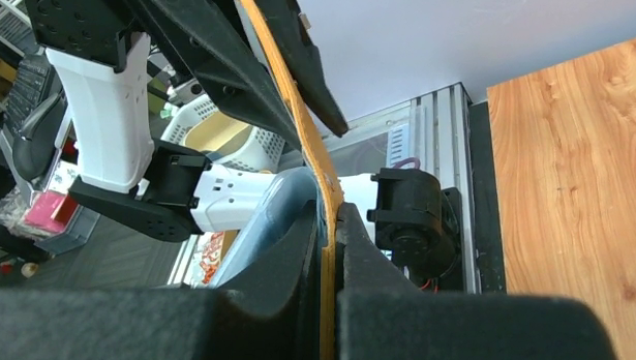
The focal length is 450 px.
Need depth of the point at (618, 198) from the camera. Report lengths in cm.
45.5 centimeters, roughly.
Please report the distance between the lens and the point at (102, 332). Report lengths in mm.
About 34 millimeters from the camera.
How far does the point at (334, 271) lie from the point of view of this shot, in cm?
Depth: 9.3 centimeters.
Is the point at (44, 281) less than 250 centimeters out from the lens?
no
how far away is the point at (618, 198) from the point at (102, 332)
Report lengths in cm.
Around 54.1 centimeters.
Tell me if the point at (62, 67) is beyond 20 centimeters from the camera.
yes
